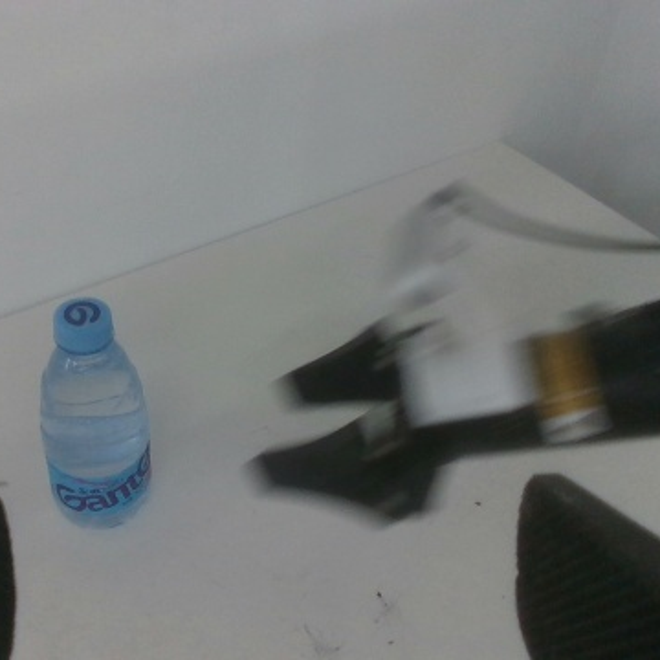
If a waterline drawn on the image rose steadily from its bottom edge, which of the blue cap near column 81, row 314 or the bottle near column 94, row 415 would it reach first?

The bottle.

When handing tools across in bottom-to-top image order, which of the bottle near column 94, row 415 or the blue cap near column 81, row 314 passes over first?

The bottle.

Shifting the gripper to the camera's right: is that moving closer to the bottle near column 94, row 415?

No.

